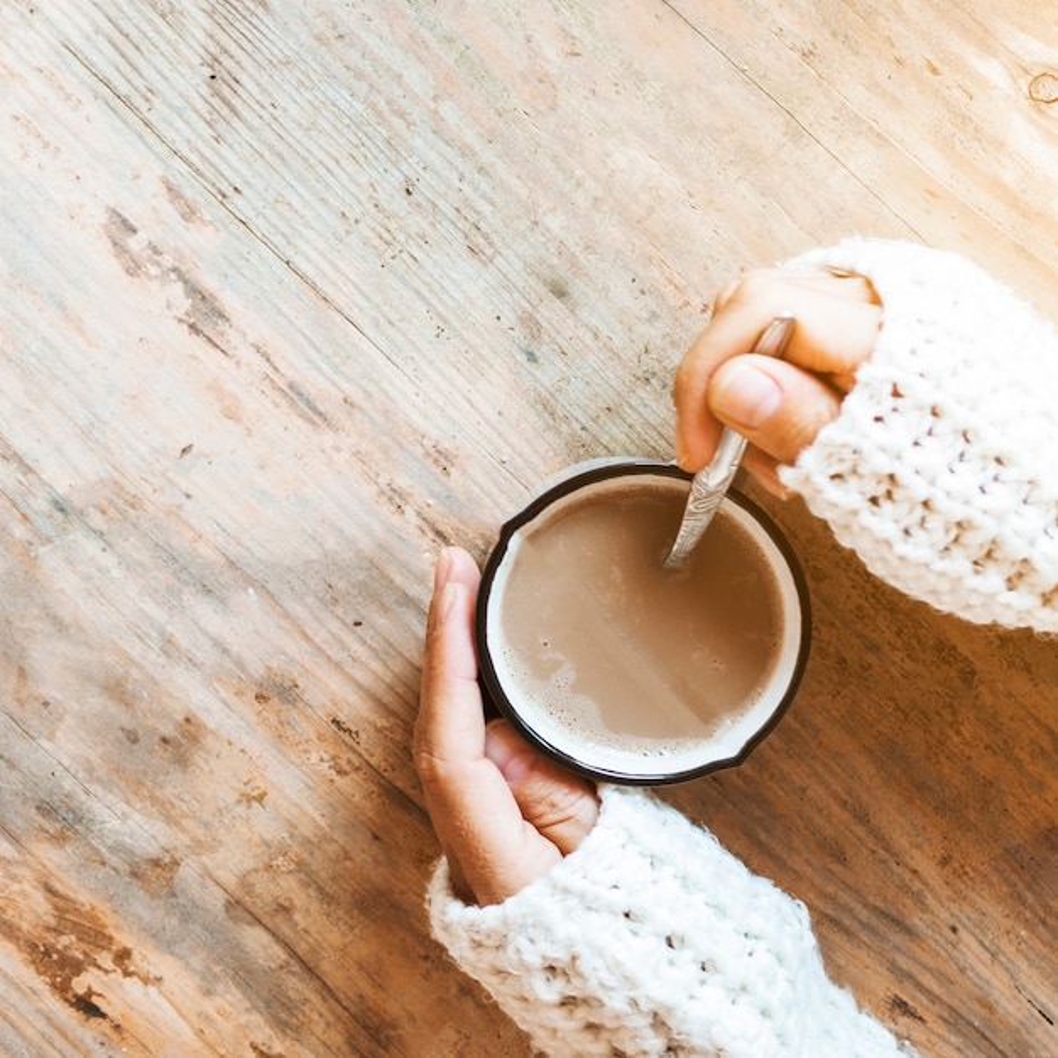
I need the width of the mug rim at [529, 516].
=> about 0.090 m
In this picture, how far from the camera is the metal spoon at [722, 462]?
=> about 0.382 m
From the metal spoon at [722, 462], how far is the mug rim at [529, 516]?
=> about 0.061 m
